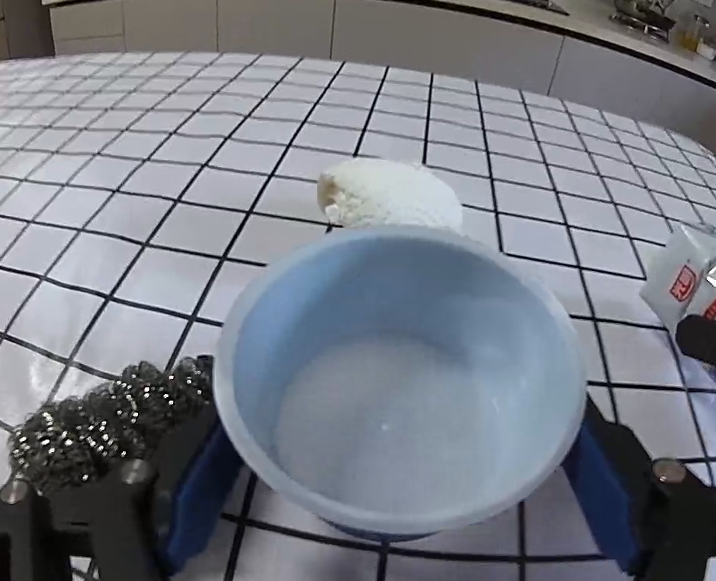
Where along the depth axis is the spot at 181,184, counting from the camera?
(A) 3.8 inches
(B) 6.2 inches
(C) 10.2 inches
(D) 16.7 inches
C
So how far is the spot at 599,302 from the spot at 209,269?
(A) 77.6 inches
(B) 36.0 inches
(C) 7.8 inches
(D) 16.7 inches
C
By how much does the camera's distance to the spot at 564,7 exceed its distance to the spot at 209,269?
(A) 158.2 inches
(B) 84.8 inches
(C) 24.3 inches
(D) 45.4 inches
D
